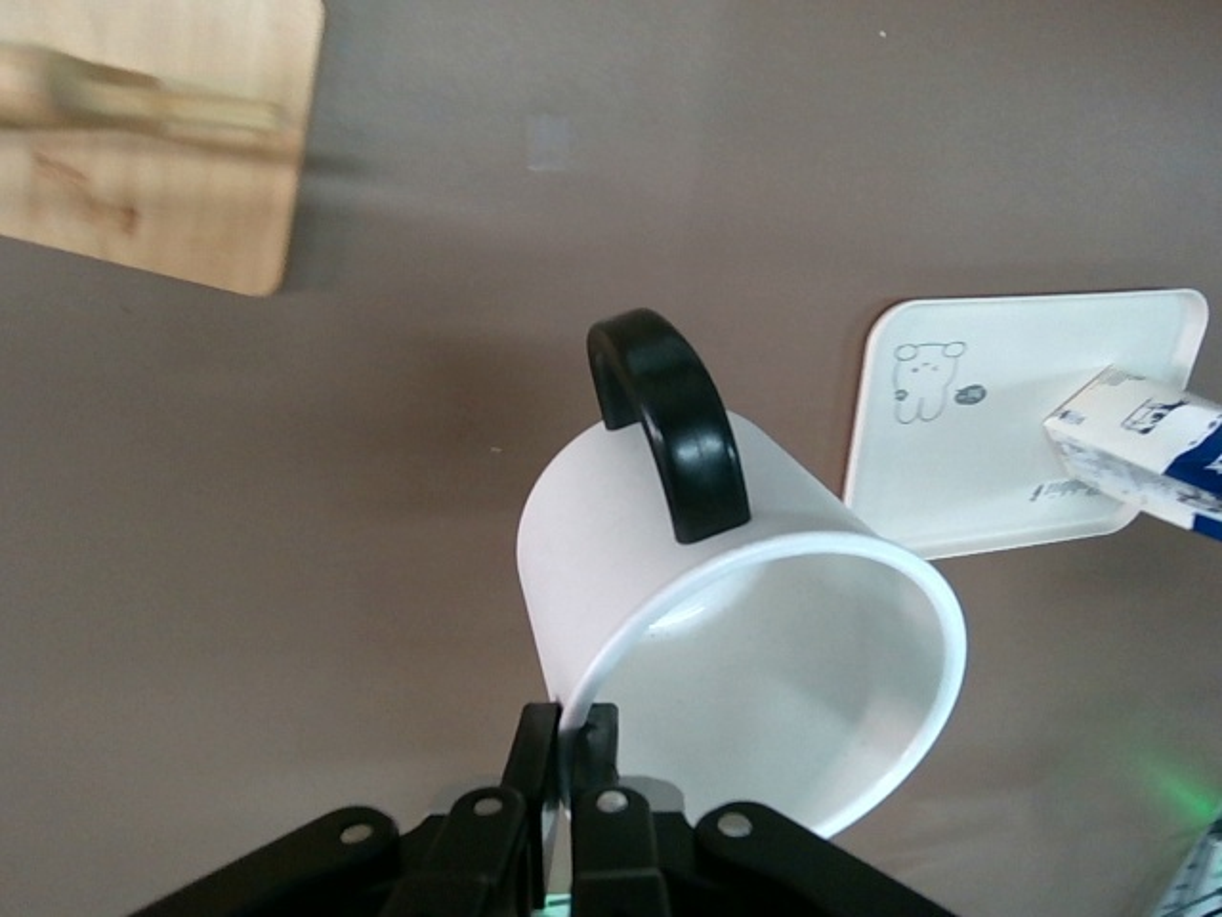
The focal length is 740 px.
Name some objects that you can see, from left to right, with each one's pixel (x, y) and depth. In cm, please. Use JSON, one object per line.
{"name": "wooden cutting board", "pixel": [207, 207], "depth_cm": 38.8}
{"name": "white rectangular tray", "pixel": [951, 453], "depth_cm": 58.7}
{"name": "white and blue box", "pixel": [1156, 447], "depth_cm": 51.6}

